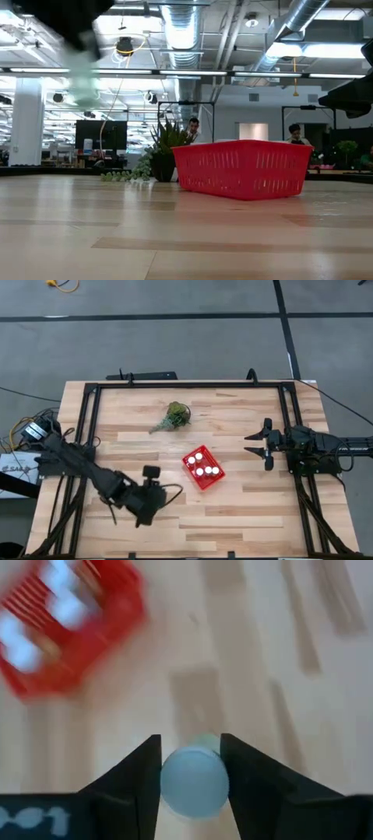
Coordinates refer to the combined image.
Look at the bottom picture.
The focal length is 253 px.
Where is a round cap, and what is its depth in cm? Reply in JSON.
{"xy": [192, 792], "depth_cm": 9.0}
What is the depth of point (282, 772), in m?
0.070
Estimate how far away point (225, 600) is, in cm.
24.3
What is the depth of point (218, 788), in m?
0.089
